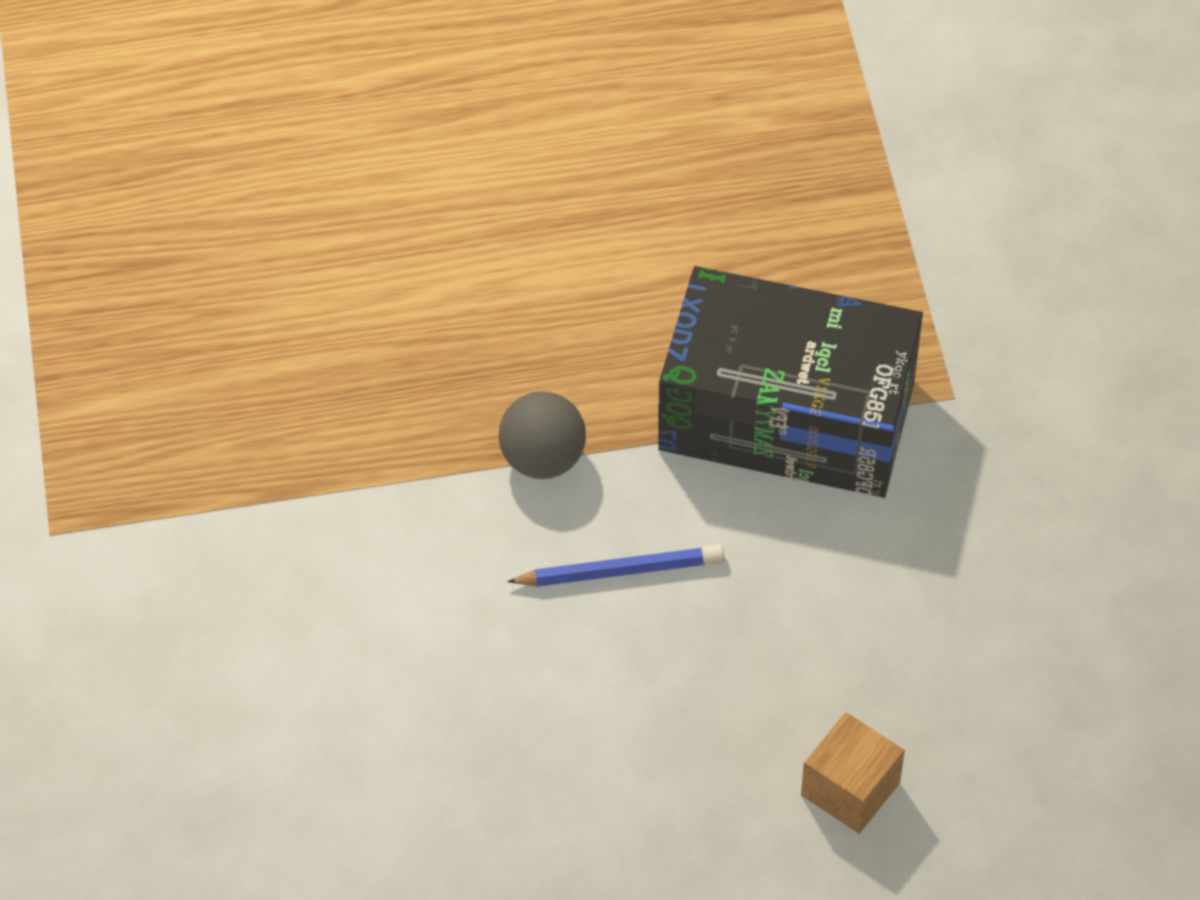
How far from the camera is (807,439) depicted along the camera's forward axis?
157.4 centimetres

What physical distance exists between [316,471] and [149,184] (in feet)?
0.665

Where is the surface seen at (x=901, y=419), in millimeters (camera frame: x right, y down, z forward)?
(146, -15, 1594)

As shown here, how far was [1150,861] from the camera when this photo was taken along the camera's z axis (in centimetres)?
149.2

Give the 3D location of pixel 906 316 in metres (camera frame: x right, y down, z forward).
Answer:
(0.148, -0.064, 1.585)

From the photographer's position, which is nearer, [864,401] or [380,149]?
[864,401]

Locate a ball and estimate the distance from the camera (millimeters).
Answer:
[542, 435], 1575 millimeters

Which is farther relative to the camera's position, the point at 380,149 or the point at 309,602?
the point at 380,149

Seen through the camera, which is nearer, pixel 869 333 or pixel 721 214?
pixel 869 333

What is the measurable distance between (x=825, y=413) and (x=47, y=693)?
0.390 metres

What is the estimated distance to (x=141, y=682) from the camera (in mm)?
1548

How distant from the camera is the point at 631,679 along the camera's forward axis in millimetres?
1547

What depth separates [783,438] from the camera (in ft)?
5.178

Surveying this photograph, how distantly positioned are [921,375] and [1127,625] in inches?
6.70

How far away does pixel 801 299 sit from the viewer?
1591 mm

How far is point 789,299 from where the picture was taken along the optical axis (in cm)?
159.1

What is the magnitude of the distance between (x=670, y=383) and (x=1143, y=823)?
11.90 inches

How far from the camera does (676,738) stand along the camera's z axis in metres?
1.529

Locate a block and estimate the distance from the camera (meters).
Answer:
(852, 772), 1.482 meters
